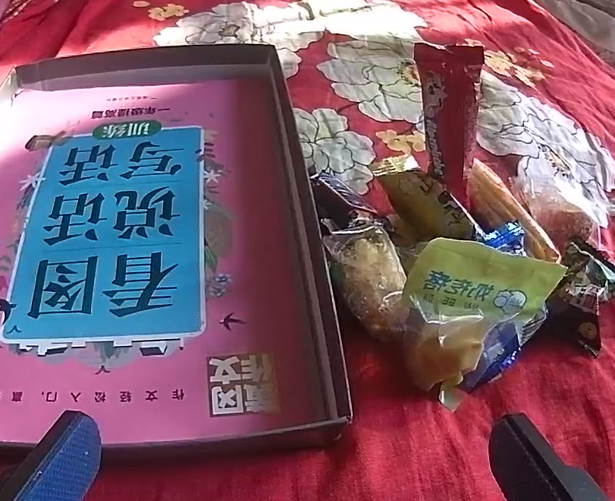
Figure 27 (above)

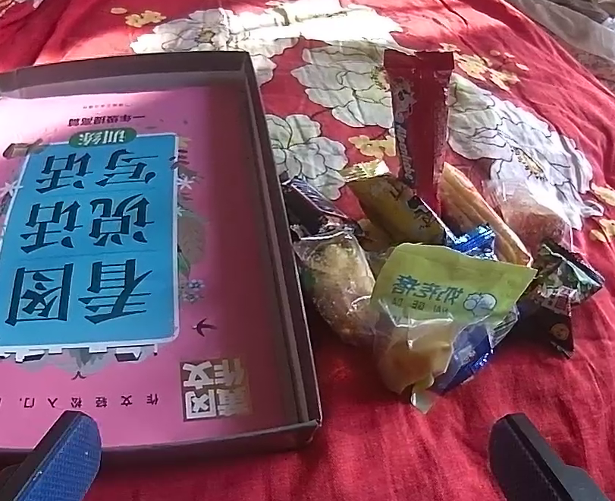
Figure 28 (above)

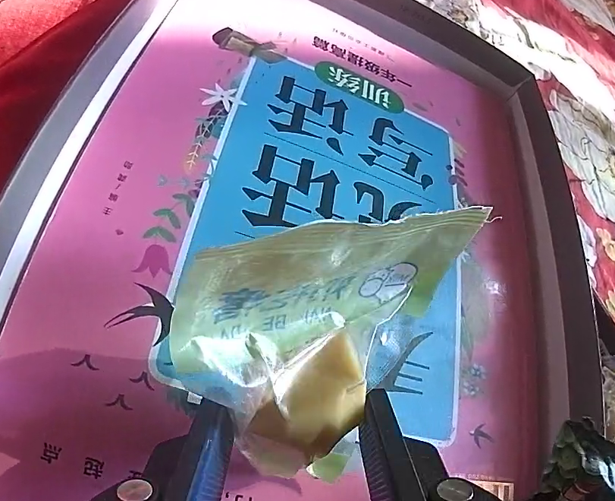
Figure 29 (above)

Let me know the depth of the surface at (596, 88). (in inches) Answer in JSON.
{"value_in": 15.5}
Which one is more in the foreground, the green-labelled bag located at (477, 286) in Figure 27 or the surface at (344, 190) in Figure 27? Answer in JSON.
{"value": "green-labelled bag located at (477, 286) in Figure 27"}
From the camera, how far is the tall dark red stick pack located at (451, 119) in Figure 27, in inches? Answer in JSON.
{"value_in": 9.4}
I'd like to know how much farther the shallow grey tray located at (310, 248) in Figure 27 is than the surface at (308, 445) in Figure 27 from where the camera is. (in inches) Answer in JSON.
{"value_in": 1.9}
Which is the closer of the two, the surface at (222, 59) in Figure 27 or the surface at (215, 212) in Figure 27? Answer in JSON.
{"value": "surface at (215, 212) in Figure 27"}
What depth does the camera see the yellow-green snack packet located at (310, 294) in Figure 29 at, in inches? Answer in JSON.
{"value_in": 3.9}
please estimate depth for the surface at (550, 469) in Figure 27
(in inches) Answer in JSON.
{"value_in": 3.1}
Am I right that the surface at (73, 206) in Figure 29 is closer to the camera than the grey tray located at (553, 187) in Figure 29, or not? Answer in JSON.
{"value": true}
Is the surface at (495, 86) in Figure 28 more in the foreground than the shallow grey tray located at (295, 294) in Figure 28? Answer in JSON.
{"value": false}
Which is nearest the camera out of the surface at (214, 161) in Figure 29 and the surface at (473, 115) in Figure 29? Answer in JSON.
{"value": "surface at (214, 161) in Figure 29"}
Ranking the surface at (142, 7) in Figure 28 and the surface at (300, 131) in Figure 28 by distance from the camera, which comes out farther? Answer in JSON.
{"value": "surface at (142, 7) in Figure 28"}
